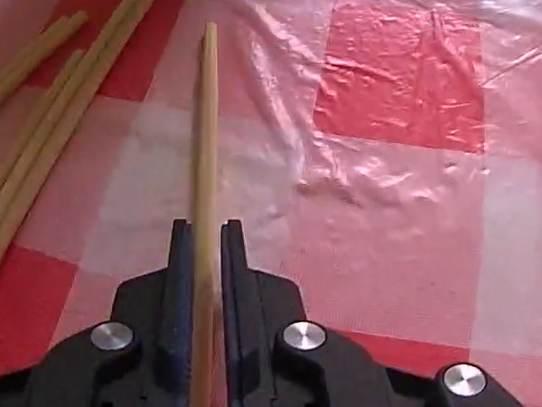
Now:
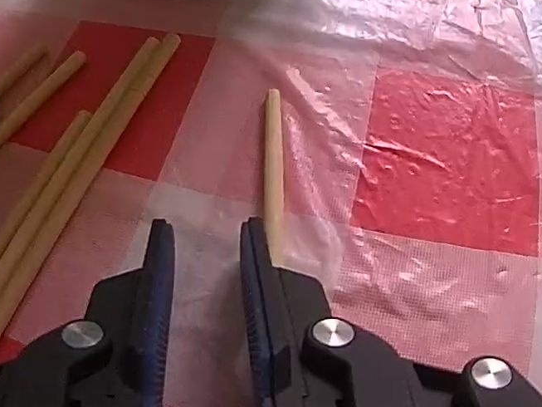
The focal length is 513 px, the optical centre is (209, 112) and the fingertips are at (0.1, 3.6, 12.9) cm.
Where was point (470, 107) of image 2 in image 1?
[418, 30]
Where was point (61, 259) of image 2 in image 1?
[62, 171]
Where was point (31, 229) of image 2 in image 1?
[33, 152]
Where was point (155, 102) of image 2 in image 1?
[139, 39]
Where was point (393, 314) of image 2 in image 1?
[351, 203]
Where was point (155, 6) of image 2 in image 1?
out of view
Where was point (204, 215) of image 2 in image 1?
[184, 128]
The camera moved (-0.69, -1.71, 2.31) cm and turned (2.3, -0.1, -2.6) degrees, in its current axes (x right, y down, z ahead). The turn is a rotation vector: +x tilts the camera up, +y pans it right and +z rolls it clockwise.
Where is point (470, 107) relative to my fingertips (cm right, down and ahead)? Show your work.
Match in image 1: (418, 30)
Lens distortion: too large to triangulate
Depth by eye ≈ 14.6 cm
Right of the camera ≈ 8.2 cm
Down from the camera ≈ -0.2 cm
Offset = (right, down, depth) - fingertips = (8.2, -0.2, 14.6) - (0.1, 3.6, 12.9) = (8.1, -3.8, 1.7) cm
Would the fingertips close on that exact spot? no
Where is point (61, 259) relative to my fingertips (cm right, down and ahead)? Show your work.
Match in image 1: (62, 171)
Lens distortion: too large to triangulate
Depth by eye ≈ 13.6 cm
Right of the camera ≈ -4.2 cm
Down from the camera ≈ 4.1 cm
Offset = (right, down, depth) - fingertips = (-4.2, 4.1, 13.6) - (0.1, 3.6, 12.9) = (-4.3, 0.5, 0.7) cm
Would the fingertips close on that exact spot? maybe
